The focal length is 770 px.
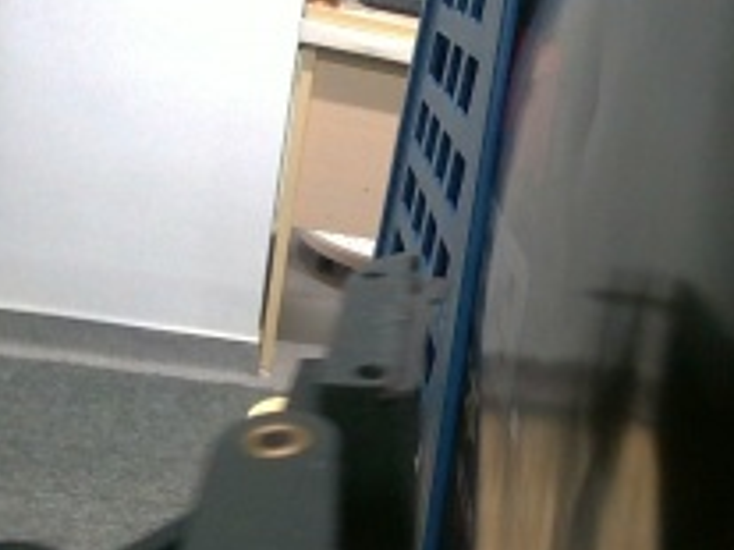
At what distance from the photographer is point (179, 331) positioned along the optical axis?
5.109 feet

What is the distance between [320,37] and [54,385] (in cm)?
80.0

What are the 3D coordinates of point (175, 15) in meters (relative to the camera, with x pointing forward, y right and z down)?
(1.332, -0.322, -0.441)

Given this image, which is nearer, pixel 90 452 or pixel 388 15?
pixel 90 452

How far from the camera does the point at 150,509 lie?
1209 millimetres

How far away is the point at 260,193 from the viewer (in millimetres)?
1465

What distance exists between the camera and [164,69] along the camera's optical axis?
136.7cm

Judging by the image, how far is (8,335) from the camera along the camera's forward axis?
1534mm

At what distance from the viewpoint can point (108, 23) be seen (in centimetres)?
133.0

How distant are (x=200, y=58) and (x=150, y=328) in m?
0.534

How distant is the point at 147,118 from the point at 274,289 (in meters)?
0.397

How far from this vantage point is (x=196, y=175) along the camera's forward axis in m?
1.444

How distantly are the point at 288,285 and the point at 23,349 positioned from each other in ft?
1.950

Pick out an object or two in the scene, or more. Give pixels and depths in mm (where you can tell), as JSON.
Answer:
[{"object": "blue rack wall", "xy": [462, 204], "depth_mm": 140}, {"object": "cover", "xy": [675, 289]}]

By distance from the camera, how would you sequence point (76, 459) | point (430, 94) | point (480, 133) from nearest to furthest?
point (480, 133), point (430, 94), point (76, 459)

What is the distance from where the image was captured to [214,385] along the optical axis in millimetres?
1558

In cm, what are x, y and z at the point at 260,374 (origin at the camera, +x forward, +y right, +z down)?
(161.1, -21.5, 20.5)

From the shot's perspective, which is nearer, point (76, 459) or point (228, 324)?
point (76, 459)
